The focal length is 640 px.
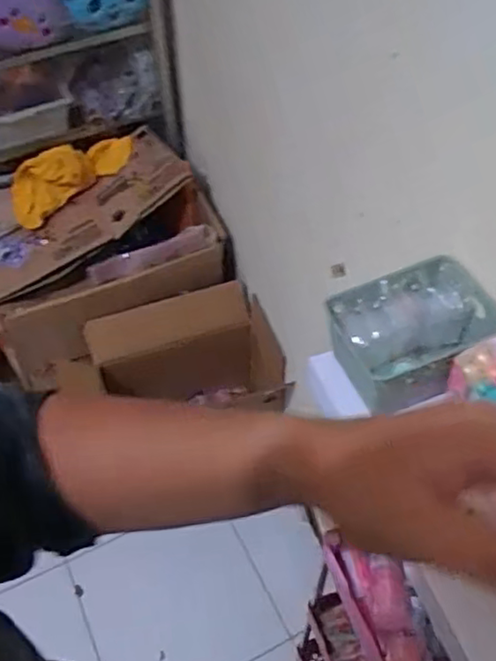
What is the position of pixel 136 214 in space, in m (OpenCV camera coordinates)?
(-0.260, -0.269, 1.508)

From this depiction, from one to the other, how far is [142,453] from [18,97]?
124.4 centimetres

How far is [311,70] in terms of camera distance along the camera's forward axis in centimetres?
139.9

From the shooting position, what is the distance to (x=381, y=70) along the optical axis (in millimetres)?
1352

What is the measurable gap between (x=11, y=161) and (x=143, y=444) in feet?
4.085

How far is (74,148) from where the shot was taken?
1487 millimetres

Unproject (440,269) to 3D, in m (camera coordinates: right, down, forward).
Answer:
(0.186, -0.059, 0.624)

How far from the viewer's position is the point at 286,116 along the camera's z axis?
1602 mm

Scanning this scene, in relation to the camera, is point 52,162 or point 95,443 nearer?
point 95,443

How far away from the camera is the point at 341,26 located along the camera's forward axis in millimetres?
1279

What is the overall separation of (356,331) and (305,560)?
994mm

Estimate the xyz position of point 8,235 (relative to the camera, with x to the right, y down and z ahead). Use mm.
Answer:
(-536, -213, 1443)

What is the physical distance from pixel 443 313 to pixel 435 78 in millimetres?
906

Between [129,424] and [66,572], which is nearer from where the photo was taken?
[129,424]

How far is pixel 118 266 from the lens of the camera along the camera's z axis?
53.88 inches

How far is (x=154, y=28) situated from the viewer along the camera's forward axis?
139.2 centimetres

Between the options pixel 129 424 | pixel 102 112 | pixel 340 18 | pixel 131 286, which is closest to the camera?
pixel 129 424

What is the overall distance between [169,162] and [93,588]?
99.1cm

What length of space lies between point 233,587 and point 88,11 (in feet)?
4.118

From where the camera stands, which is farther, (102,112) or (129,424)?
(102,112)

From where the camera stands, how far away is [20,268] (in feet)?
4.674

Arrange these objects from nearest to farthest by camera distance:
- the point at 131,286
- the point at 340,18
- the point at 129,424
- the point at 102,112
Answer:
the point at 129,424, the point at 340,18, the point at 131,286, the point at 102,112

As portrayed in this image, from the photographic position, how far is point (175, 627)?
1.421 meters
